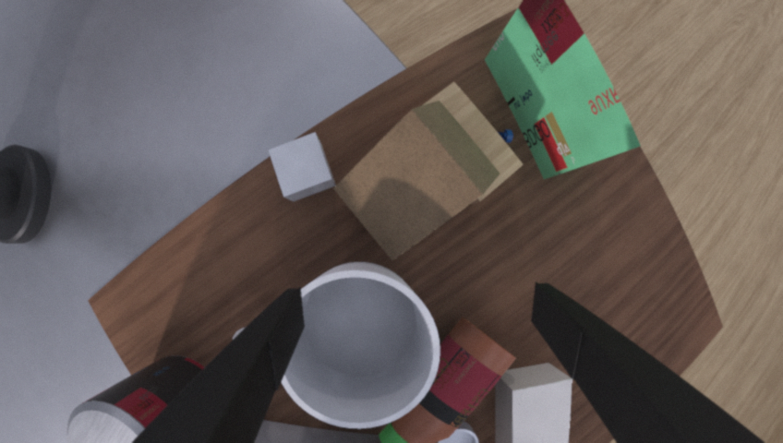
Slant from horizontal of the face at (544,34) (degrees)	90
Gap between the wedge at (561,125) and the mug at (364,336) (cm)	12.8
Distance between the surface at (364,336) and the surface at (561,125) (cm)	19.0
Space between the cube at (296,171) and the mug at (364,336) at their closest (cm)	5.3
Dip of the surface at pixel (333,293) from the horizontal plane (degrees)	0
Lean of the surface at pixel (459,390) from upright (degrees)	85
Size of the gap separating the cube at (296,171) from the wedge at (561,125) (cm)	14.0
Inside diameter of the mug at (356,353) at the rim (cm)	7.9
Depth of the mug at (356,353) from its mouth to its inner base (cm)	7.5
